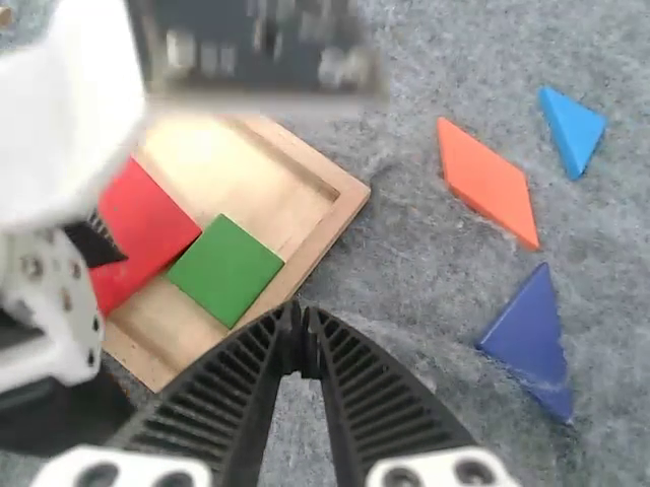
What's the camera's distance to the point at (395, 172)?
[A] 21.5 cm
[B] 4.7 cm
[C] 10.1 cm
A

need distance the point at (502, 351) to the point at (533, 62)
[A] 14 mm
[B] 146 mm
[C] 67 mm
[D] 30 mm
B

